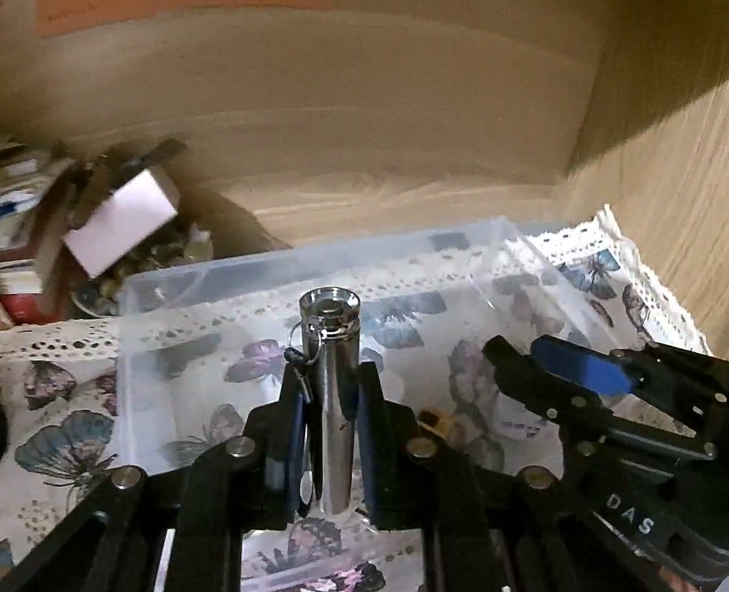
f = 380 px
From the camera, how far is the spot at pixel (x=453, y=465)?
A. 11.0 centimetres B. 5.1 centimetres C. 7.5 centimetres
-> C
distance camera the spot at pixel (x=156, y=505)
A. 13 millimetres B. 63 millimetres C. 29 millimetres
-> B
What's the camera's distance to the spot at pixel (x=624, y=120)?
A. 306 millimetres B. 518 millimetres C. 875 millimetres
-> A
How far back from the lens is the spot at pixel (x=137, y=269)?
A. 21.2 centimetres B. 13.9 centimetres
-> A
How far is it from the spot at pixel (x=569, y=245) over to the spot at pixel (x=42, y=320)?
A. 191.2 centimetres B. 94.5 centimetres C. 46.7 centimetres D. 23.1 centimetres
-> C
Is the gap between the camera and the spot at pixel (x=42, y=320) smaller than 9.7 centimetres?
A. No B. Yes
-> A
